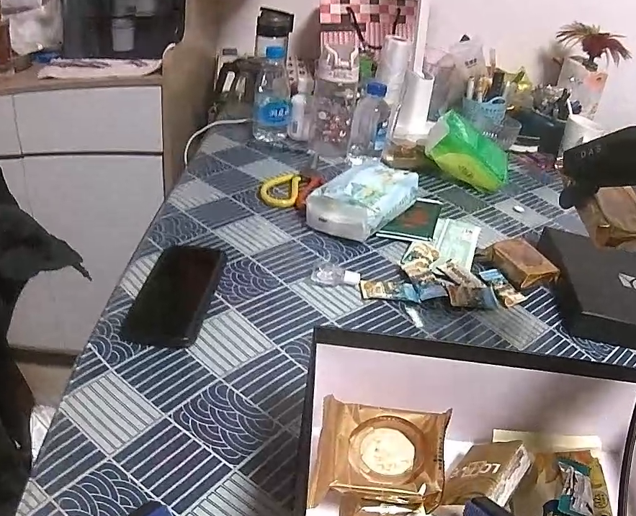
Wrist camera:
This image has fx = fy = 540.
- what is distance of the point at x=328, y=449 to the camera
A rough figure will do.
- ~351 millimeters
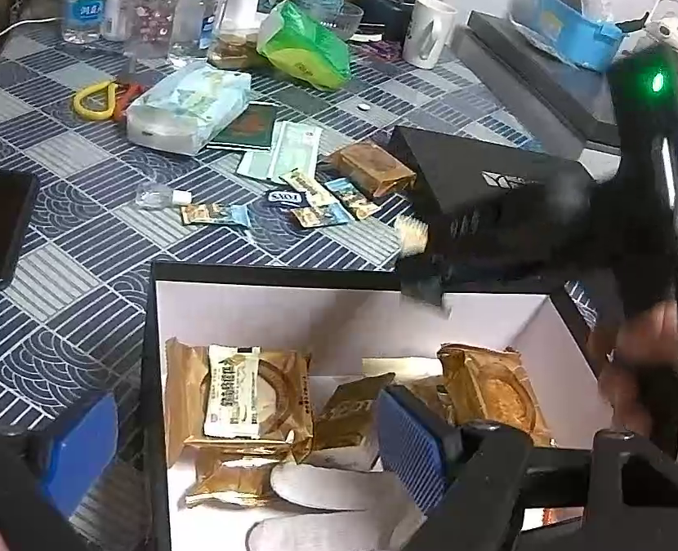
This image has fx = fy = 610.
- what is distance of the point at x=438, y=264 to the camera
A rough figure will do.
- ~287 millimeters
